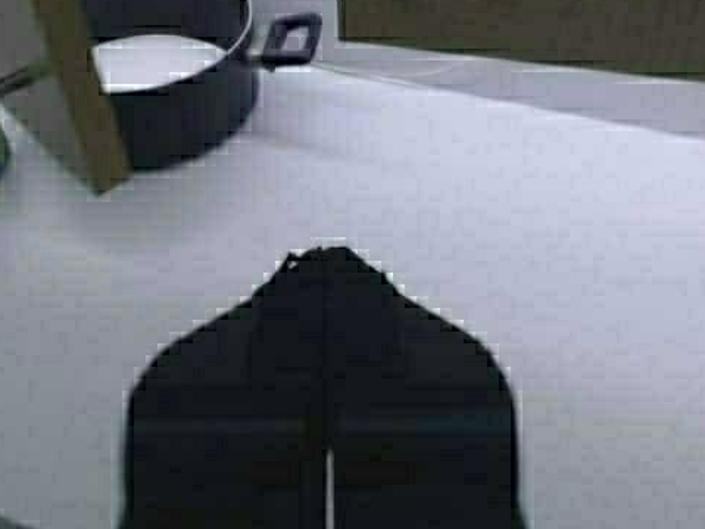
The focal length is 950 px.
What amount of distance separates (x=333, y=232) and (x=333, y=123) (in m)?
0.137

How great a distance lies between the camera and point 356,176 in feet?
2.722

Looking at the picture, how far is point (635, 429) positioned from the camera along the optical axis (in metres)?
0.661

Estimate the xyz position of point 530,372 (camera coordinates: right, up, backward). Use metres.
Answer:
(0.130, -0.078, -0.693)

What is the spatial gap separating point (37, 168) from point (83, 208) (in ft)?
0.225

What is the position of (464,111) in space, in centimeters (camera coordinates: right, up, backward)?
(10.5, 14.4, -88.3)

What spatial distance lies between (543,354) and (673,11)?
339mm

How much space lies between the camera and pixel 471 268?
0.758 metres

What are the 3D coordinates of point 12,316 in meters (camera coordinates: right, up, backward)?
(-0.259, -0.039, -0.725)

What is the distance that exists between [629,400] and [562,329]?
7.3 cm

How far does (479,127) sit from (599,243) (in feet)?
0.551

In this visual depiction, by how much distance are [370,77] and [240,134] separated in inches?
5.58

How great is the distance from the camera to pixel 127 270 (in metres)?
0.756

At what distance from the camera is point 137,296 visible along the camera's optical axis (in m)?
0.739

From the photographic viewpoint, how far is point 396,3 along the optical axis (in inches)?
17.79

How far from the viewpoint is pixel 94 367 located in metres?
0.695

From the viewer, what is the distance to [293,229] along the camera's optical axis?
78.7cm

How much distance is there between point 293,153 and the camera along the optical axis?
849 mm
